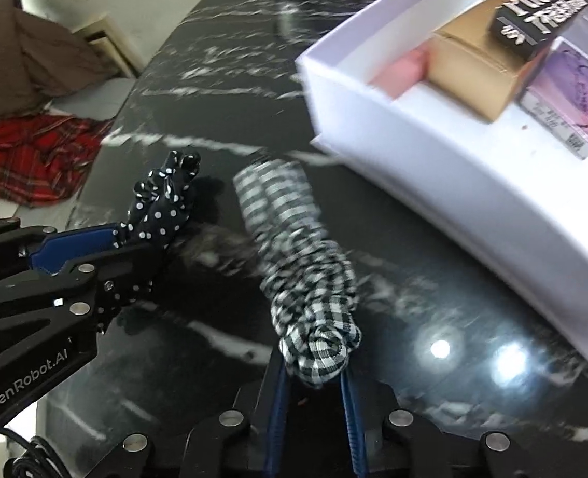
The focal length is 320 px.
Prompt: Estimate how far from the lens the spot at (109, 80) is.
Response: I'd say 62.4 cm.

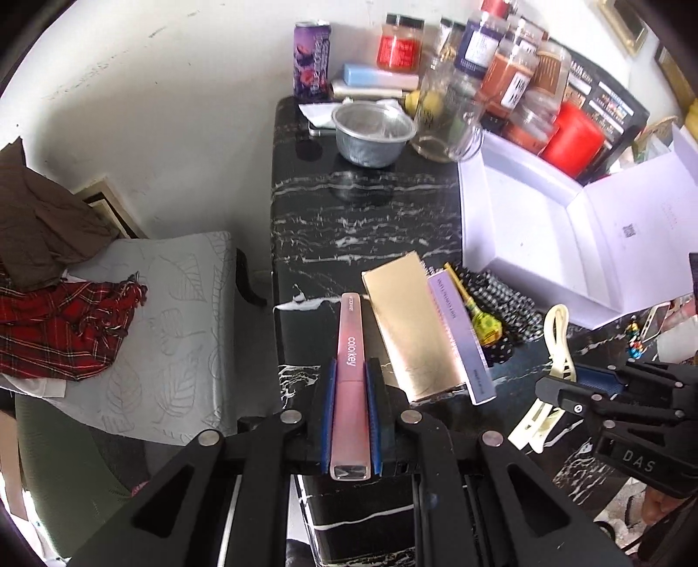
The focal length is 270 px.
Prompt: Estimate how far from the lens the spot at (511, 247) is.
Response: I'd say 26.6 cm.

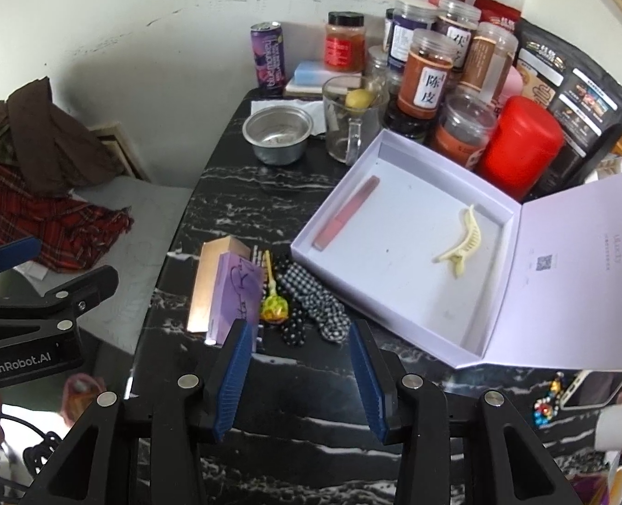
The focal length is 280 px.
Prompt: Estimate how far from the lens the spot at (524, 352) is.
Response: I'd say 18.2 cm.

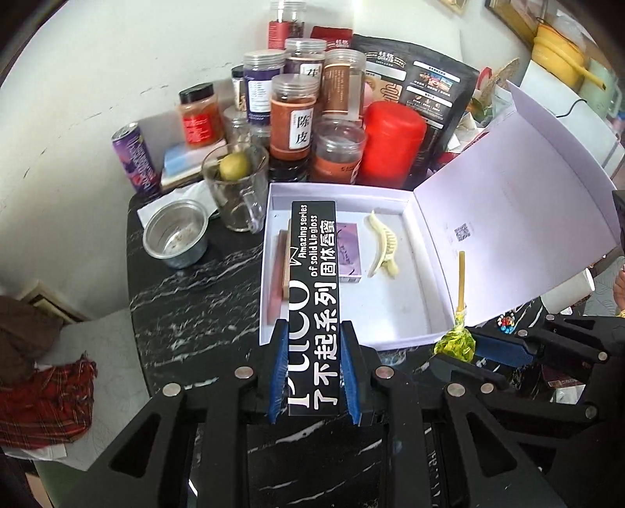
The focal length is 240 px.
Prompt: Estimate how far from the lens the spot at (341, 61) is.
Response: I'd say 23.9 cm.

